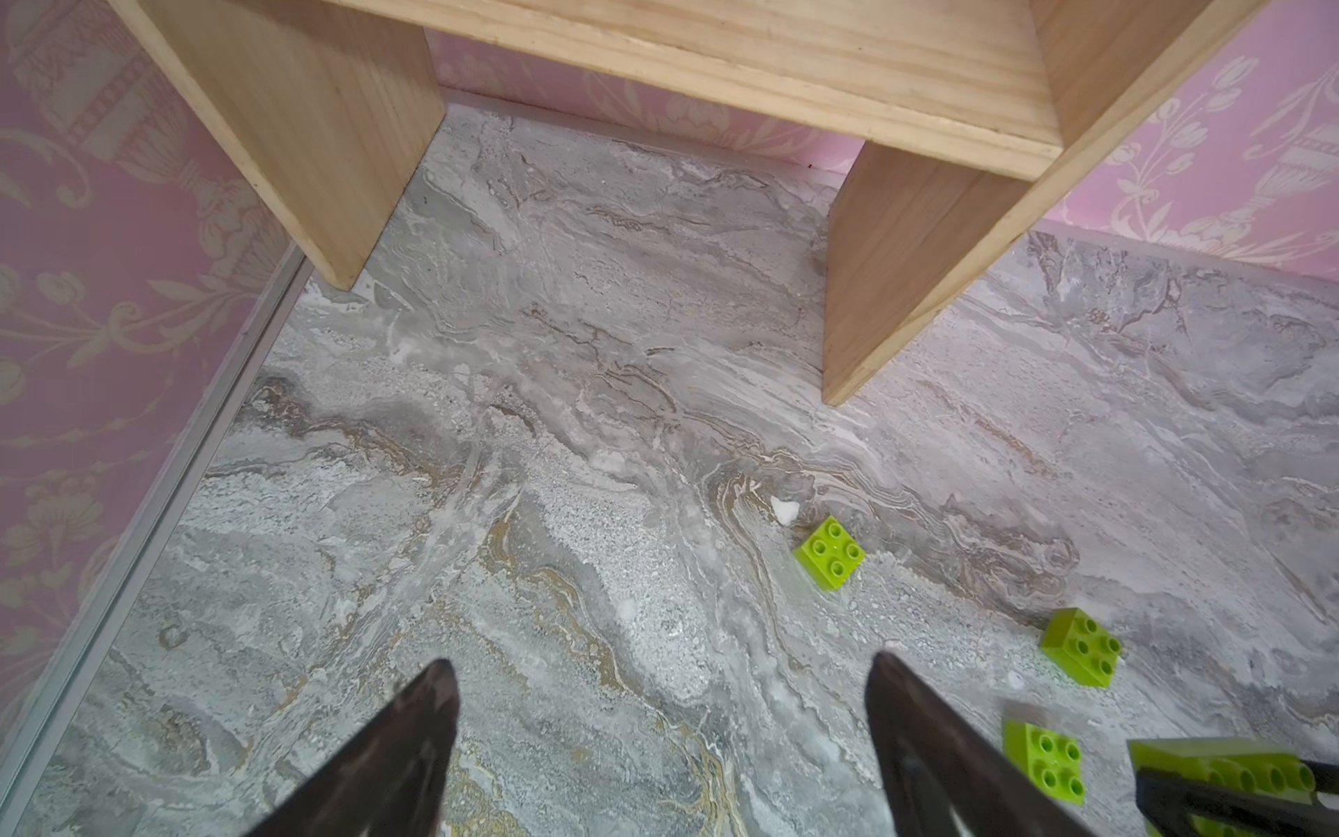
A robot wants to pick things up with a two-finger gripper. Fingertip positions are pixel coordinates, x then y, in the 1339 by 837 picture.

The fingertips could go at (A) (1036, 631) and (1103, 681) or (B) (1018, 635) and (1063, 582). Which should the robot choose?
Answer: A

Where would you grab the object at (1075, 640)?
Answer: [[1038, 674], [1076, 594]]

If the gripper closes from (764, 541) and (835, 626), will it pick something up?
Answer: No

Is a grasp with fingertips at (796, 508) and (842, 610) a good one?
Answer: Yes

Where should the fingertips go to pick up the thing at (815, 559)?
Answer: [[798, 584], [849, 527]]

